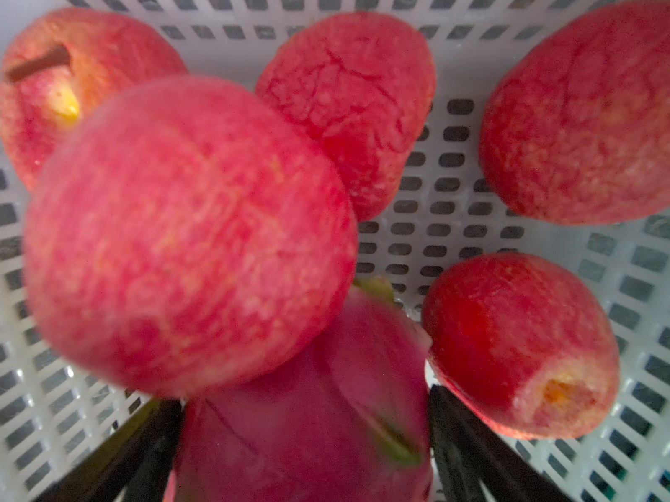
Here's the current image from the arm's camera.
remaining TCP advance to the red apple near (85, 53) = 0.8 inches
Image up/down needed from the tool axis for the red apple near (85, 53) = Up
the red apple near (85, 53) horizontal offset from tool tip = 2.1 inches to the left
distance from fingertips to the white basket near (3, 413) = 4.0 inches
